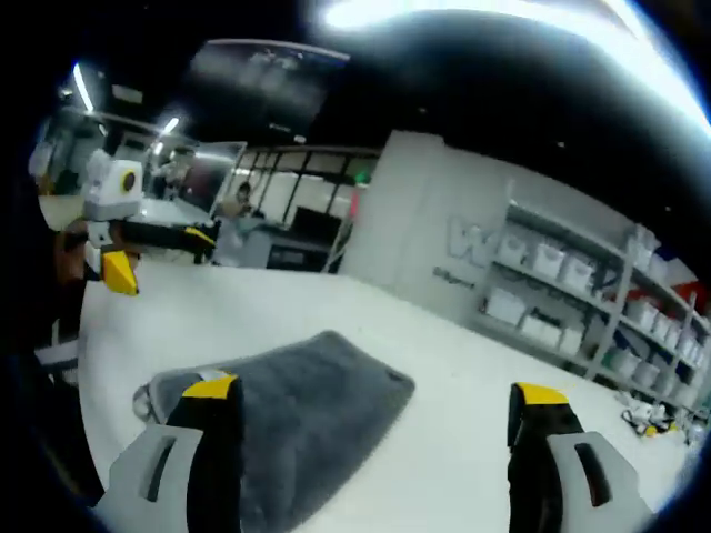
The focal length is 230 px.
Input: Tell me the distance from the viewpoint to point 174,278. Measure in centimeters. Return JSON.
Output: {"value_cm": 41.5}
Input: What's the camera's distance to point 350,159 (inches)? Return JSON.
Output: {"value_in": 148.3}
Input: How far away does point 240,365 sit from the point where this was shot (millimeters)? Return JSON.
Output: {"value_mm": 237}
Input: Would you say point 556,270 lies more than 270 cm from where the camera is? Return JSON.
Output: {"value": false}
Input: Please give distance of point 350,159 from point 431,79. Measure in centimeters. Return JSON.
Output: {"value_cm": 226.6}
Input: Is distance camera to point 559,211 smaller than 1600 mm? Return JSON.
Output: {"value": false}
